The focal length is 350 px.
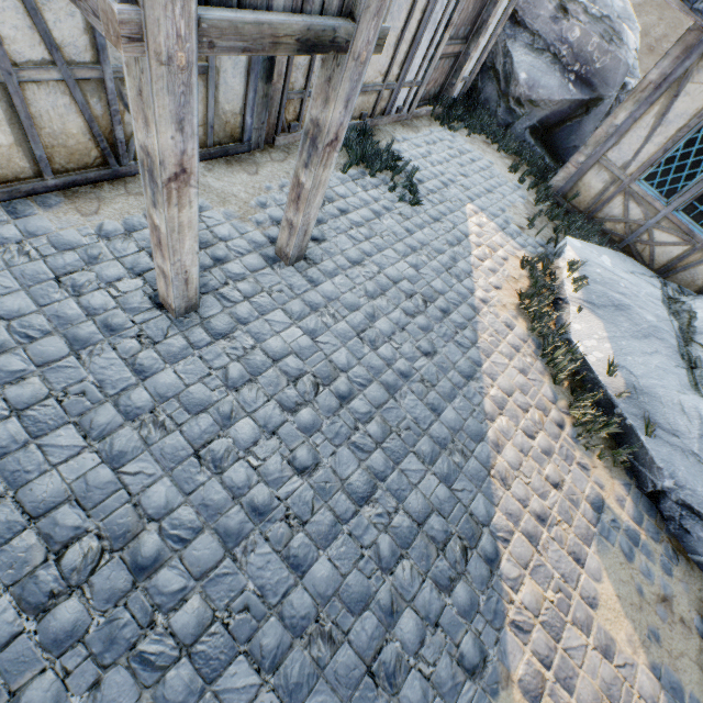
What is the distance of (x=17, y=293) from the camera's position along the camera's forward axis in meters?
2.91

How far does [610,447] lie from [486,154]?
637 cm

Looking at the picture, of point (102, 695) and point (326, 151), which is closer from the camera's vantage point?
point (102, 695)

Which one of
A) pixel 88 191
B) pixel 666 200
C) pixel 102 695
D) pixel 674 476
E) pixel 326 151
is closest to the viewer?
pixel 102 695

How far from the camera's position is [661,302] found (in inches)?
237

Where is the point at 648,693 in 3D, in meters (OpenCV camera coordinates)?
(2.61, 3.01, 3.09)

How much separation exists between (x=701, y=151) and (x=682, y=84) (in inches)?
43.2

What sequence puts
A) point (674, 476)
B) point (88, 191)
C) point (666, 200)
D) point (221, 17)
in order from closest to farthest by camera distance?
1. point (221, 17)
2. point (88, 191)
3. point (674, 476)
4. point (666, 200)

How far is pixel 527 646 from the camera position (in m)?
2.93

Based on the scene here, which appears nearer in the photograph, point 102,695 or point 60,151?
point 102,695

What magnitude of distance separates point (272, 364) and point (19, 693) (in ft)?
8.25

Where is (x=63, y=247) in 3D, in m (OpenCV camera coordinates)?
(-2.66, -0.96, 3.24)

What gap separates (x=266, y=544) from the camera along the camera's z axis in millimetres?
2645

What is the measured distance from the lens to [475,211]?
623 cm

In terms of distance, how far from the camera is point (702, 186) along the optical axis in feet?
19.7

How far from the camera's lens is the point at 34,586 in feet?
6.97

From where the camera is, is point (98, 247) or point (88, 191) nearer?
point (98, 247)

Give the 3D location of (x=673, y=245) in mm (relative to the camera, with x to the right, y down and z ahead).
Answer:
(6076, -1998, 6625)

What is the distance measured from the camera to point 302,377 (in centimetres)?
344

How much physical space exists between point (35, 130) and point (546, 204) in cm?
781

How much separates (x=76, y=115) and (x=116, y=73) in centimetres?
53

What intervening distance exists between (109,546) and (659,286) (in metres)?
8.82

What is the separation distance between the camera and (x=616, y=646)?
320 cm
